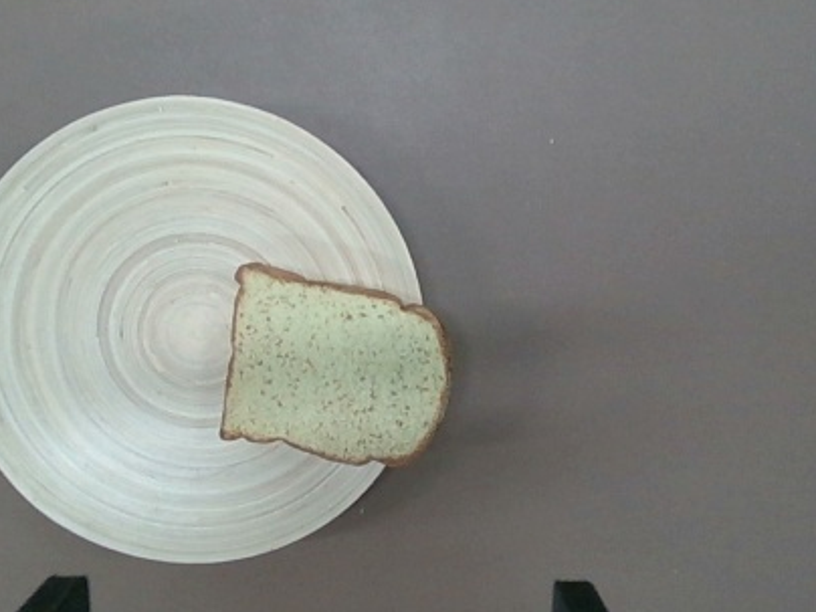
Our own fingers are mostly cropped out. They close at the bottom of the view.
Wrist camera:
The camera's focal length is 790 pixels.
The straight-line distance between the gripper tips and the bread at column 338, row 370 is 32.3 cm.
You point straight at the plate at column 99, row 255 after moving 16.7 cm to the left and 6.1 cm up.
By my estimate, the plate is 50.3 cm from the camera.
